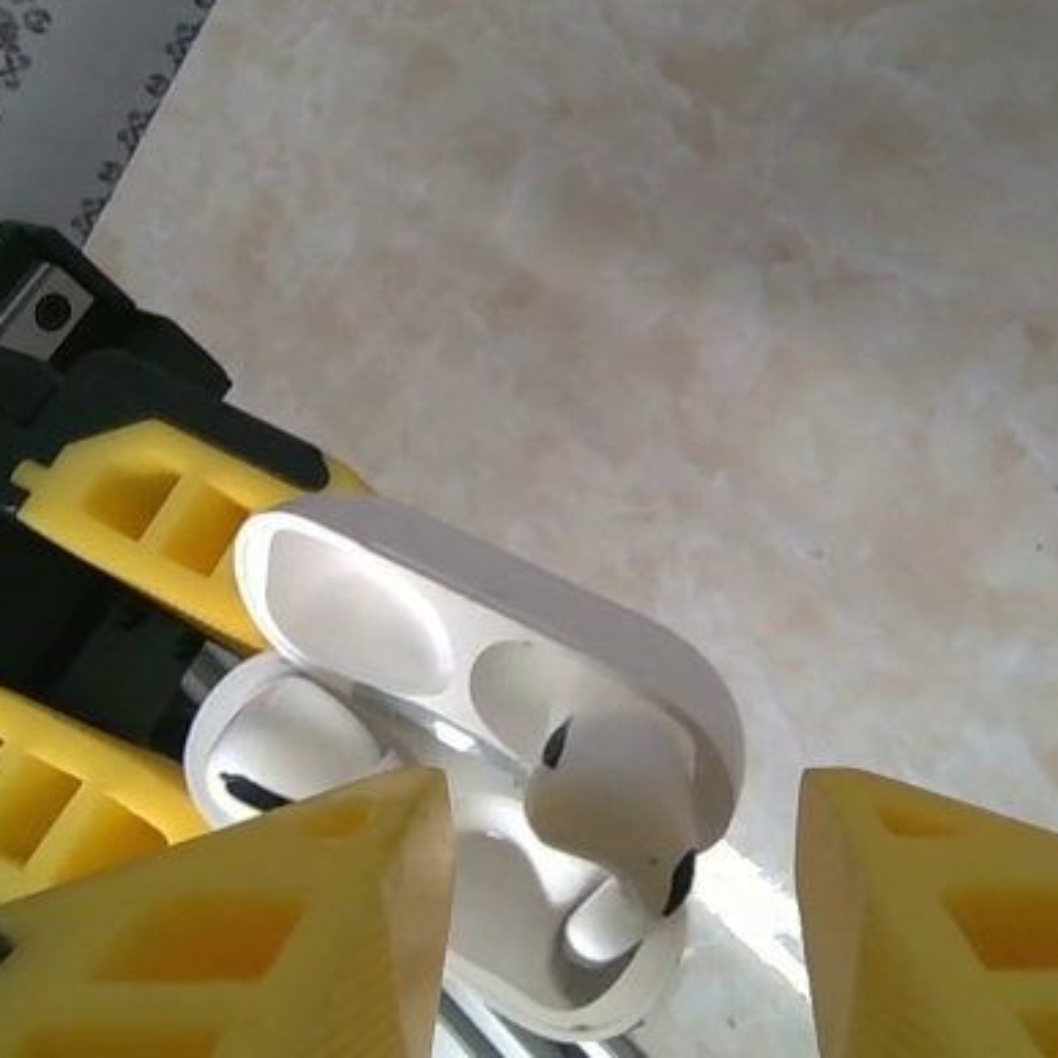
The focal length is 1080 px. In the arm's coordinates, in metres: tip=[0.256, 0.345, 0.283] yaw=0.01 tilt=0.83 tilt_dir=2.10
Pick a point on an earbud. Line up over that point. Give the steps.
Earbud: pixel (608, 796)
Spot straight below the gripper: (656, 812)
Offset right in the picture ≈ -0.004 m
Offset up in the picture ≈ 0.001 m
Picture right, in the arm's axes = (cos(yaw), sin(yaw)) = (cos(0.01), sin(0.01)) = (1.000, 0.010)
Picture up, in the arm's axes = (-sin(yaw), cos(yaw)) = (-0.010, 1.000)
Move = offset right × picture right + offset up × picture up = -0.004 × (1.000, 0.010) + 0.001 × (-0.010, 1.000) = (-0.004, 0.001) m
New position = tip + move = (0.256, 0.345) + (-0.004, 0.001) = (0.252, 0.346) m
Length of the move = √((-0.004)² + 0.001²) = 0.004 m
Lined up before the move (within 0.02 m)? 0.004 < 0.02, so yes
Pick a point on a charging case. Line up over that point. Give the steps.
Charging case: pixel (457, 649)
Spot straight below the gripper: (656, 812)
Offset right in the picture ≈ -0.020 m
Offset up in the picture ≈ 0.015 m
Picture right, in the arm's axes = (cos(yaw), sin(yaw)) = (cos(0.01), sin(0.01)) = (1.000, 0.010)
Picture up, in the arm's axes = (-sin(yaw), cos(yaw)) = (-0.010, 1.000)
Move = offset right × picture right + offset up × picture up = -0.020 × (1.000, 0.010) + 0.015 × (-0.010, 1.000) = (-0.020, 0.015) m
New position = tip + move = (0.256, 0.345) + (-0.020, 0.015) = (0.236, 0.360) m
Length of the move = √((-0.020)² + 0.015²) = 0.025 m
Lined up before the move (within 0.02 m)? 0.025 ≥ 0.02, so no
